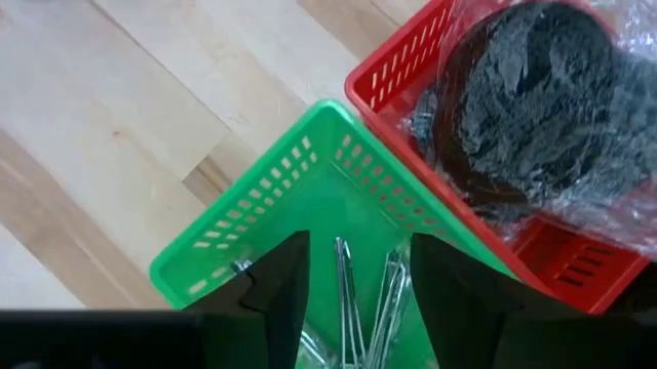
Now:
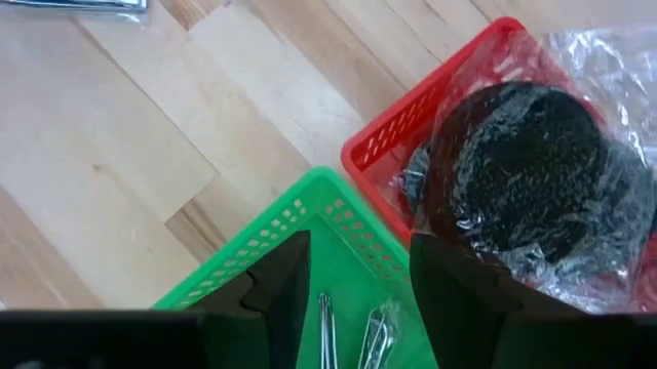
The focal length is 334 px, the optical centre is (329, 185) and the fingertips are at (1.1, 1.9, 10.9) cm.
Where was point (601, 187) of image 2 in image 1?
[616, 97]
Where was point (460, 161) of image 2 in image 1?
[467, 91]
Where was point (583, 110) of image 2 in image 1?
[589, 18]
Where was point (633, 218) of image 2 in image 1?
[653, 124]
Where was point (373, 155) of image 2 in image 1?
[380, 96]
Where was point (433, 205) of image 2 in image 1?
[443, 143]
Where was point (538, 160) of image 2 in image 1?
[546, 78]
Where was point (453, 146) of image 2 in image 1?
[458, 77]
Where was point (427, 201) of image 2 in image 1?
[436, 139]
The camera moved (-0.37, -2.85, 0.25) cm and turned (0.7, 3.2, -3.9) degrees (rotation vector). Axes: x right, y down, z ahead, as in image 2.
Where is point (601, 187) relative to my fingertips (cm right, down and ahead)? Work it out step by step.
Same point in image 1: (616, 97)
Lens distortion: small
Corrected for the turn = (616, 97) rotated by (-0.7, -3.2, 3.9) degrees = (589, 123)
Disparity in y = 123 - 187 = -64 px
Pixels from centre = 123 - 185 = -62 px
Depth = (focal length · move down - pixels from centre · move ahead) / disparity = (334 · (-2.85) - (-62) · 0.25) / (-64) = (-951.9 - (-15.5)) / (-64) = -936.4 / (-64) = 14.6 cm
Right of the camera = (x - centre x) · depth / focal length = (601 - 329) · 14.6 / 334 = 11.9 cm
Down from the camera = (y - centre y) · depth / focal length = (187 - 185) · 14.6 / 334 = 0.1 cm
From the fingertips = (right, down, depth) - fingertips = (11.9, 0.1, 14.6) - (1.1, 1.9, 10.9) = (10.8, -1.8, 3.7) cm
Would closing now pinch that exact spot? no
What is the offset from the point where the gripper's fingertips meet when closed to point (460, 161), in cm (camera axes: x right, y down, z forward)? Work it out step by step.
Same point in image 1: (467, 91)
Lens distortion: small
Corrected for the turn = (467, 91) rotated by (-0.7, -3.2, 3.9) degrees = (451, 106)
Disparity in y = 106 - 161 = -55 px
Pixels from centre = 106 - 185 = -79 px
Depth = (focal length · move down - pixels from centre · move ahead) / disparity = (334 · (-2.85) - (-79) · 0.25) / (-55) = (-951.9 - (-19.75)) / (-55) = -932.15 / (-55) = 16.9 cm
Right of the camera = (x - centre x) · depth / focal length = (460 - 329) · 16.9 / 334 = 6.6 cm
Down from the camera = (y - centre y) · depth / focal length = (161 - 185) · 16.9 / 334 = -1.2 cm
From the fingertips = (right, down, depth) - fingertips = (6.6, -1.2, 16.9) - (1.1, 1.9, 10.9) = (5.5, -3.1, 6.0) cm
Would closing now pinch that exact spot? no
